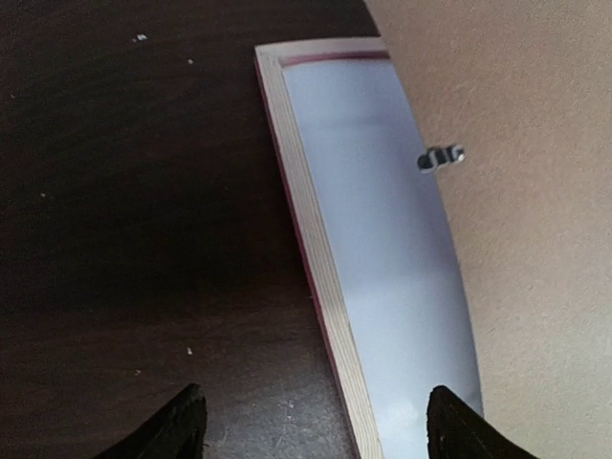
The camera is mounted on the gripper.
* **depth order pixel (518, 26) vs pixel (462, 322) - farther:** Pixel (462, 322)
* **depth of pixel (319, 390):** 7.4 inches
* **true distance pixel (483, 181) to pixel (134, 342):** 8.4 inches
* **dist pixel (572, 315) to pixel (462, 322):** 4.1 inches
